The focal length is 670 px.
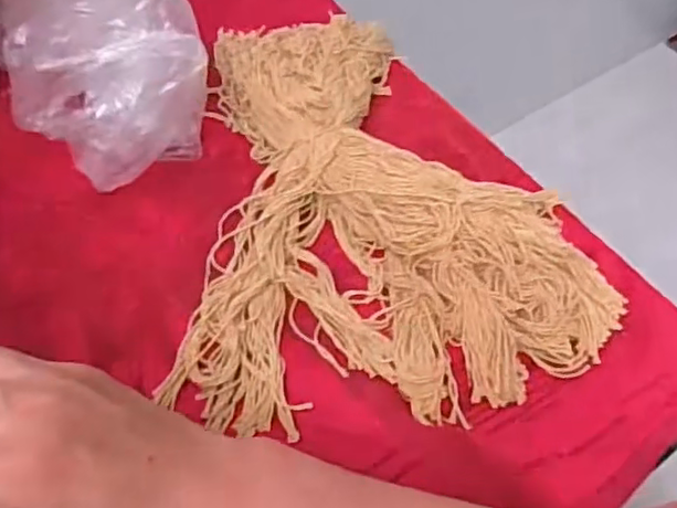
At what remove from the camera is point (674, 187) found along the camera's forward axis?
188.2 cm

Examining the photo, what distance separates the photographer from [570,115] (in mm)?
2027

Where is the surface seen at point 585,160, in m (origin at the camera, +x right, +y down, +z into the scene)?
(0.749, -0.283, 1.986)

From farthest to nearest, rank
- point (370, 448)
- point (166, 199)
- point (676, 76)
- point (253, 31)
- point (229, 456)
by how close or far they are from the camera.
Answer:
point (676, 76)
point (253, 31)
point (166, 199)
point (370, 448)
point (229, 456)

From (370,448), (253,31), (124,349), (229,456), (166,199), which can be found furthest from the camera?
(253,31)

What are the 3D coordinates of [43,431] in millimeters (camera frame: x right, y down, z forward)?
(-113, 68, 267)

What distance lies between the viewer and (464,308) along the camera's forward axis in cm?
46.5

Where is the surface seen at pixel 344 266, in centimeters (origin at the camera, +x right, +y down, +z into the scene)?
(0.5, 1.0, 51.5)

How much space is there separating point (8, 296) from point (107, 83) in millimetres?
174

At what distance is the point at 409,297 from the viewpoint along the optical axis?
478 mm

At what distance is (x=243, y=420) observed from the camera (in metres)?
0.433

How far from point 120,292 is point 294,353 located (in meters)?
0.139

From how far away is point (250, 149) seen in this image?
1.898 ft

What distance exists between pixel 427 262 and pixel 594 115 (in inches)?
68.38

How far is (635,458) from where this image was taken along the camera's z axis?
0.420 m

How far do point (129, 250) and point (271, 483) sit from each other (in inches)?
10.49

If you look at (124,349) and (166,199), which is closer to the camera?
(124,349)

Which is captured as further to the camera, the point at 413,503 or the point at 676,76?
the point at 676,76

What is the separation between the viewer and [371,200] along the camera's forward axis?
0.497 metres

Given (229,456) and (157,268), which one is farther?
(157,268)

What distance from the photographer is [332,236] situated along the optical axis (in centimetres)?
52.5

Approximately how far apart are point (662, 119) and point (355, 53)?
1.658 metres

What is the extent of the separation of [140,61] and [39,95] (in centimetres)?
8.1
